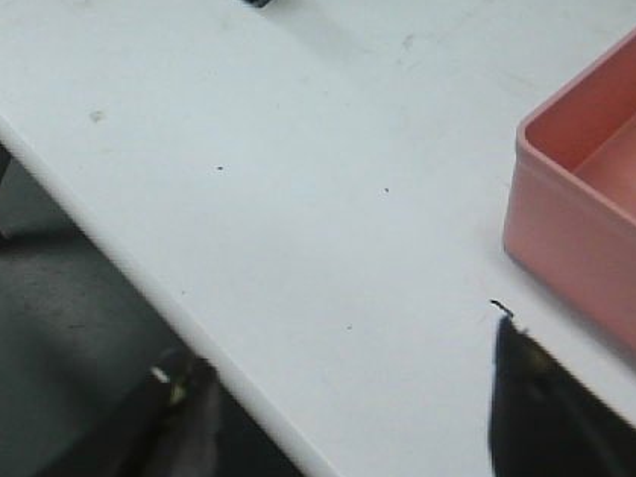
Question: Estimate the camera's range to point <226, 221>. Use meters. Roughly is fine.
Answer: around 0.45 m

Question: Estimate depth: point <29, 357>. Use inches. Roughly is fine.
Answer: around 46 in

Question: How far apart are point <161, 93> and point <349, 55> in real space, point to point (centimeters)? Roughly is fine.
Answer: around 13 cm

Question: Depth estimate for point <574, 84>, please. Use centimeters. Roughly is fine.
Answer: around 37 cm

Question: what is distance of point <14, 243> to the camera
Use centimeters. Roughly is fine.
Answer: around 128 cm

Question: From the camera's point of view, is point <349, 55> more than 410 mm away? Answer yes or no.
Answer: yes

